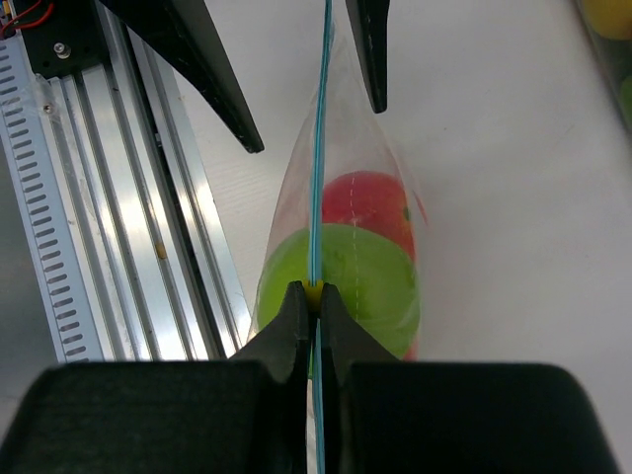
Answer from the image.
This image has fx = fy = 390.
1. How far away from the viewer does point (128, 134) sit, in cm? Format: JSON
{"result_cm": 35.7}
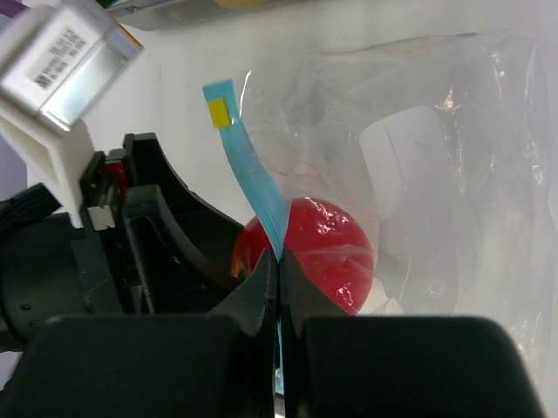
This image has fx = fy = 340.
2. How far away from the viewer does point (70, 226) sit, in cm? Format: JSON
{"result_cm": 14.0}
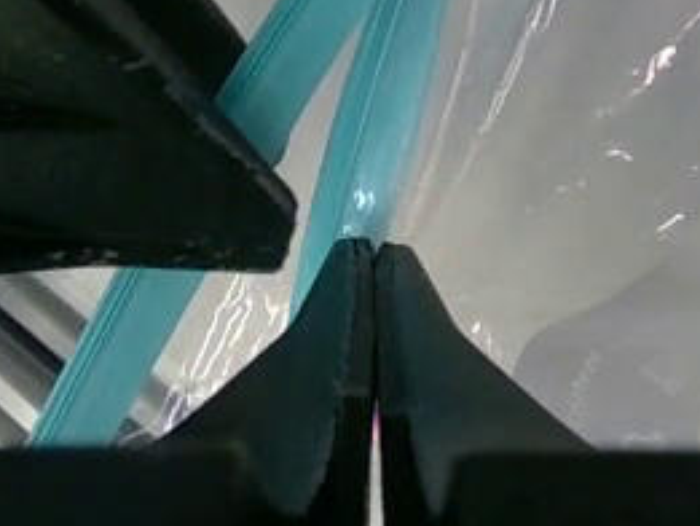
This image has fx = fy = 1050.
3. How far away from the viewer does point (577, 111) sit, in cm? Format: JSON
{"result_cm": 28.5}
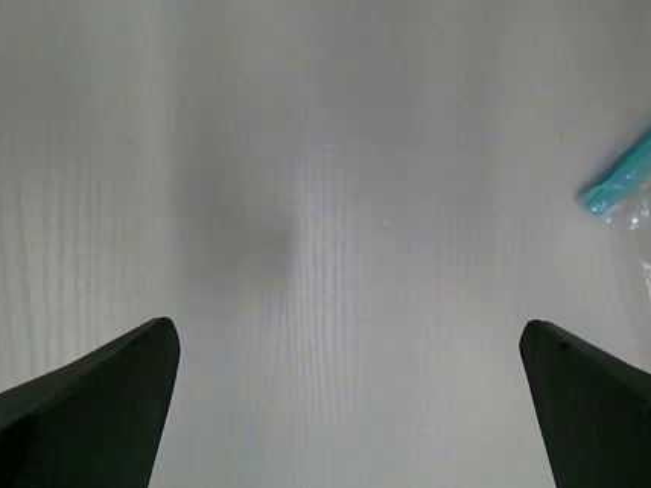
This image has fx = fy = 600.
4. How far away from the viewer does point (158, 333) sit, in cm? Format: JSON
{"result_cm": 13.6}
